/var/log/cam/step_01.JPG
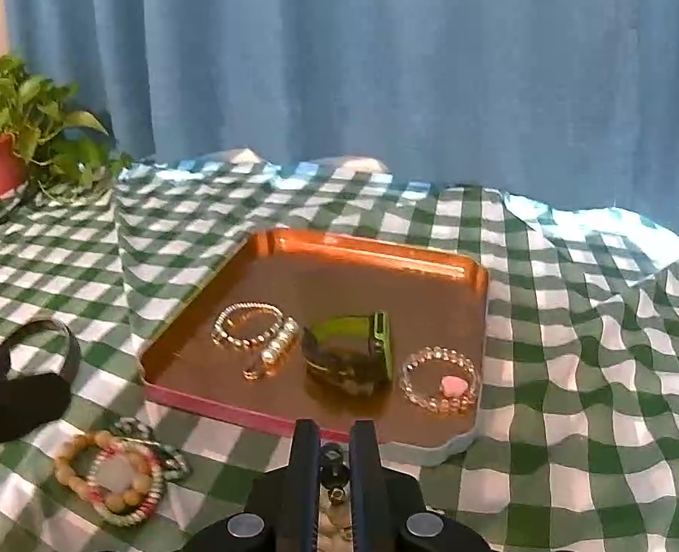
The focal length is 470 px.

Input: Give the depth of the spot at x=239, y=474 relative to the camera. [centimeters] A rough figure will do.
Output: 26 centimetres
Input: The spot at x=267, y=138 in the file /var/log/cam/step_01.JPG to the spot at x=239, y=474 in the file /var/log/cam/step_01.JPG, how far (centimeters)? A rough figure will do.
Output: 55 centimetres
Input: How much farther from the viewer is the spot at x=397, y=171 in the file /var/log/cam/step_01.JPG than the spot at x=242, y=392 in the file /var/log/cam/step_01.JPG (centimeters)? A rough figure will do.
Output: 32 centimetres
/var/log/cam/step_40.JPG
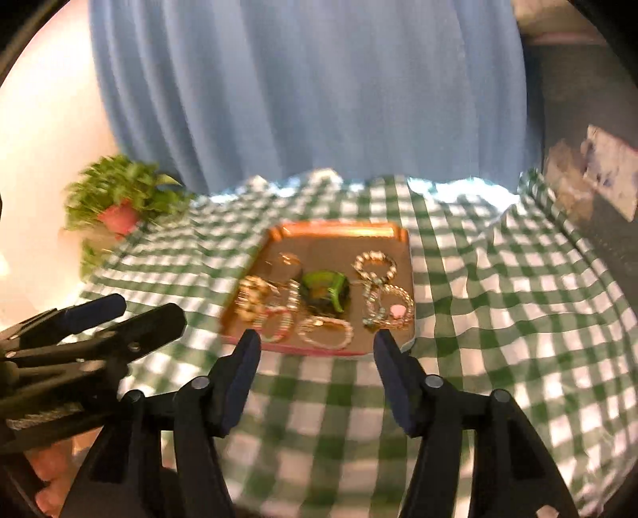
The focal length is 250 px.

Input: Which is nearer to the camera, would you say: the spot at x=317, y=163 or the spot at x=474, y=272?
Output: the spot at x=474, y=272
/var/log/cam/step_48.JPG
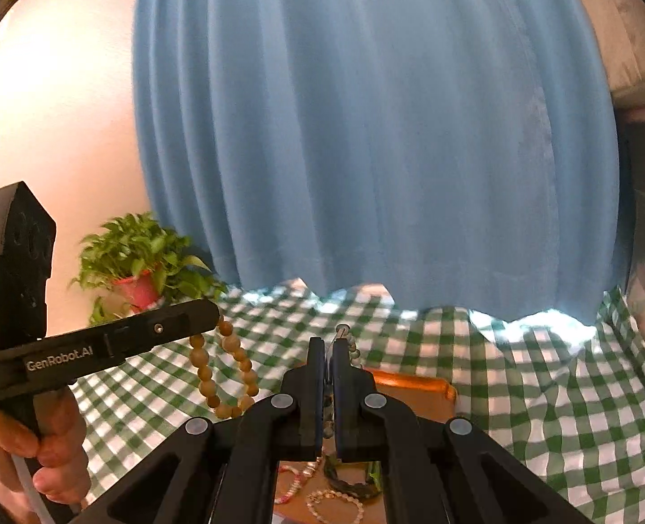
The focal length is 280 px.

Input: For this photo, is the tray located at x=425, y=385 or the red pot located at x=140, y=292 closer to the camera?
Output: the tray
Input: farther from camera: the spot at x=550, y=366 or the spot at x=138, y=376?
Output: the spot at x=138, y=376
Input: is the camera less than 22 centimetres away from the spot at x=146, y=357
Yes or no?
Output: no
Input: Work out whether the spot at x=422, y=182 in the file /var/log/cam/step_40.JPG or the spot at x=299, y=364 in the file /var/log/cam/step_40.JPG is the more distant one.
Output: the spot at x=422, y=182 in the file /var/log/cam/step_40.JPG
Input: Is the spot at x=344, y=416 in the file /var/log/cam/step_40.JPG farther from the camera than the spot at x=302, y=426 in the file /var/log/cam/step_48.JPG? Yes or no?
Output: yes
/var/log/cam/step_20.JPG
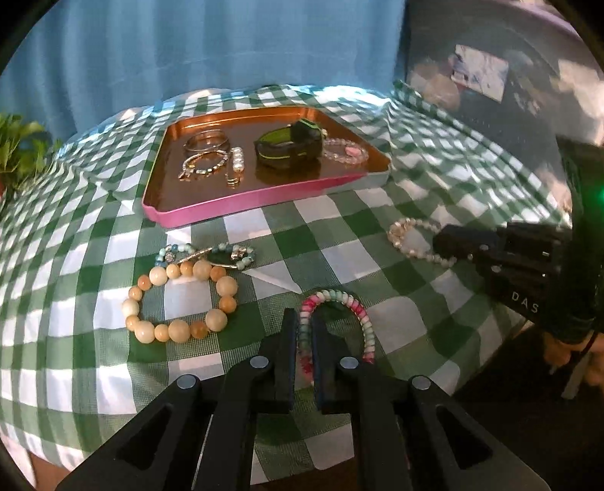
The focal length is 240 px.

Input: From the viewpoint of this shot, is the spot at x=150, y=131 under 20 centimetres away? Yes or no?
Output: no
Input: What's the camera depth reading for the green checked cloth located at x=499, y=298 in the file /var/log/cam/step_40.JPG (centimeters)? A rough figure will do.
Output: 26 centimetres
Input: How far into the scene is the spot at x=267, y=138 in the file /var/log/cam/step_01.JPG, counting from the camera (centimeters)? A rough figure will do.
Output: 70 centimetres
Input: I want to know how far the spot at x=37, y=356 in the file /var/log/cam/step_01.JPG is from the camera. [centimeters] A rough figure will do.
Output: 35 centimetres
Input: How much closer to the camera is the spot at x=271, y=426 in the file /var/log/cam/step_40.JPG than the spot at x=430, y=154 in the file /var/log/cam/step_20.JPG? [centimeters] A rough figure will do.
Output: 10 centimetres
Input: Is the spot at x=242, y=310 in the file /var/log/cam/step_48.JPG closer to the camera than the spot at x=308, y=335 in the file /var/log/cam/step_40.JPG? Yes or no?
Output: no
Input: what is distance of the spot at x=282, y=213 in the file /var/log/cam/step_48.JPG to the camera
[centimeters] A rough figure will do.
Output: 66 centimetres
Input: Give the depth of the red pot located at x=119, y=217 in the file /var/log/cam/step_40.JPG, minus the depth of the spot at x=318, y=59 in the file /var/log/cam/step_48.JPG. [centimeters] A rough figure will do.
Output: 8 centimetres
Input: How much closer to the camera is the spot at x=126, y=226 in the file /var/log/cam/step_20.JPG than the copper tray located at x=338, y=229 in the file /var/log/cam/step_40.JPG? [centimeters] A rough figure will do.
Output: 27 centimetres
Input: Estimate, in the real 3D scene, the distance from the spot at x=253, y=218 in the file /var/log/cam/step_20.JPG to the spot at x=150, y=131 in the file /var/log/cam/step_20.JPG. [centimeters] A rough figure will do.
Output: 33 centimetres
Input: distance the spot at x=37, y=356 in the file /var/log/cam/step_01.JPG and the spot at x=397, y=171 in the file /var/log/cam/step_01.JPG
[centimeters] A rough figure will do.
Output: 51 centimetres
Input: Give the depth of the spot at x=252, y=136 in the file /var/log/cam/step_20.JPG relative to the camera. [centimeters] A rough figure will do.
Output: 30 centimetres
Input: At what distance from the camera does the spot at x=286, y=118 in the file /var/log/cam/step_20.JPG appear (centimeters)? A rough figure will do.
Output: 36 centimetres
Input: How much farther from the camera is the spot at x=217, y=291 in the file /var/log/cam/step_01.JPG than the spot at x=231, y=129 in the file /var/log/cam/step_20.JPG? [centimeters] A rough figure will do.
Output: 11 centimetres
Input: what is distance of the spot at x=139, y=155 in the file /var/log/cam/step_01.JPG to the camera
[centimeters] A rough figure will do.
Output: 75 centimetres
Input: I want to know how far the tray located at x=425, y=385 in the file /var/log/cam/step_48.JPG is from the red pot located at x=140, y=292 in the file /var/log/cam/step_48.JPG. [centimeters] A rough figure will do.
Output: 71 centimetres
